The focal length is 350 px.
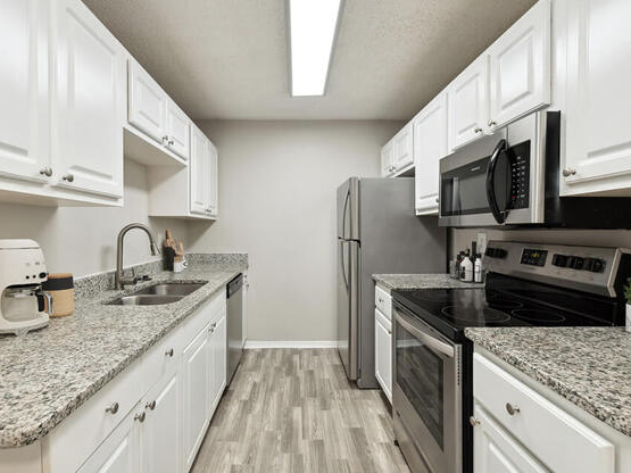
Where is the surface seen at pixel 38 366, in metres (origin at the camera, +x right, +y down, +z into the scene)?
(-0.73, 0.34, 0.87)

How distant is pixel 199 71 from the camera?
250 centimetres

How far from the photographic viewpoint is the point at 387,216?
2649 millimetres

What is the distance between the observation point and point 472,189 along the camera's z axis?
1.80 m

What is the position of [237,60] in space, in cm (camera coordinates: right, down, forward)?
(-54, -121, 237)

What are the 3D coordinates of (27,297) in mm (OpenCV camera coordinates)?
(-1013, 214, 1171)

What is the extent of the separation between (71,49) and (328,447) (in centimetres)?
226

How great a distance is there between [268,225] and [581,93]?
2.87 m

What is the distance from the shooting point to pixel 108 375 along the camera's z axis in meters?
0.85

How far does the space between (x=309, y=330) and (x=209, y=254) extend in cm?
134

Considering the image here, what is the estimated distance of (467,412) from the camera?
49.5 inches

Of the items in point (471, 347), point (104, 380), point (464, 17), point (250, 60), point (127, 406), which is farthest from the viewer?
point (250, 60)

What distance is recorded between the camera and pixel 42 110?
107cm

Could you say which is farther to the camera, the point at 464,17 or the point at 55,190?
the point at 464,17

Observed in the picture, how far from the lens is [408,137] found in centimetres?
282

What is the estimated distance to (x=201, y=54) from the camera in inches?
89.2

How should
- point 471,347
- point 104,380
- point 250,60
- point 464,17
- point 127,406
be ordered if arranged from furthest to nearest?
point 250,60 → point 464,17 → point 471,347 → point 127,406 → point 104,380

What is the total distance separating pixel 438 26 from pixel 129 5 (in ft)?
5.58

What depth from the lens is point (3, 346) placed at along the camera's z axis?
3.38 feet

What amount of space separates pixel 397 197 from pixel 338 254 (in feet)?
3.25

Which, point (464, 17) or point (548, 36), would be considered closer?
point (548, 36)

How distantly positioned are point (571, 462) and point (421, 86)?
2.72m
